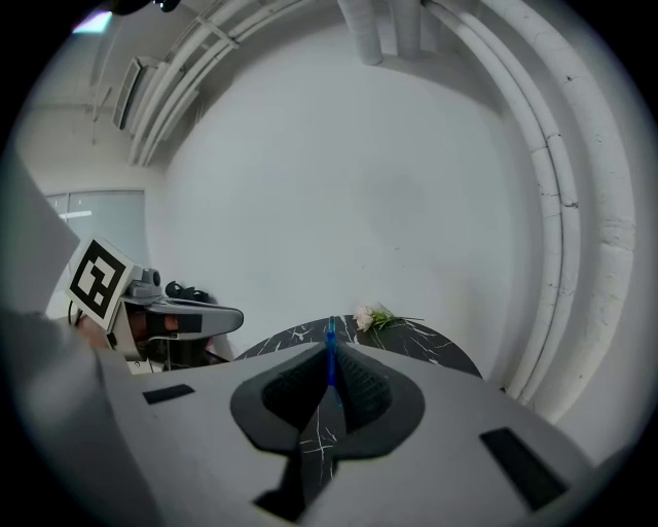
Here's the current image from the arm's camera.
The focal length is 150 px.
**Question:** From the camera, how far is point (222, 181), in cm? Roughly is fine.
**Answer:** Looks like 93 cm.

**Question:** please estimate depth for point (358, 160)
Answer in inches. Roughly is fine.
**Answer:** 24 in.

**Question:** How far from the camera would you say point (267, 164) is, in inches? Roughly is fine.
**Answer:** Estimated at 31 in.

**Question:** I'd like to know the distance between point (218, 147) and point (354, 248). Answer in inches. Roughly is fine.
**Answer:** 53 in

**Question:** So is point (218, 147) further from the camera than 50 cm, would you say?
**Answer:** yes

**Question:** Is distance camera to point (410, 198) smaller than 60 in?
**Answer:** yes

